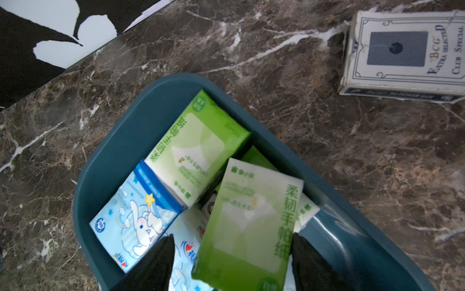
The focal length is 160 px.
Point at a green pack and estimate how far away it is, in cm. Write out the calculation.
Location: (205, 136)
Opposite edges: (165, 185), (225, 112)
Span in pixels = sqrt((225 - 165)^2 + (185 - 112)^2) = 94 px
Real span ≈ 6.9 cm
Depth = focal length * real span / span in pixels = 160 * 6.9 / 94 = 11.7 cm
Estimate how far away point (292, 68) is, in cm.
17.6
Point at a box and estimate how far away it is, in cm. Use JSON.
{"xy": [406, 50], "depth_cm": 13.6}
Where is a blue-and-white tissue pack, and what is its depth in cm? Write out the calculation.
Location: (131, 221)
Opposite edges: (106, 250), (162, 184)
Span in pixels = sqrt((162 - 106)^2 + (250 - 184)^2) = 87 px
Real span ≈ 7.1 cm
Depth = focal length * real span / span in pixels = 160 * 7.1 / 87 = 13.1 cm
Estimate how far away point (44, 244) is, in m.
0.228
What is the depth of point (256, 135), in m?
0.115
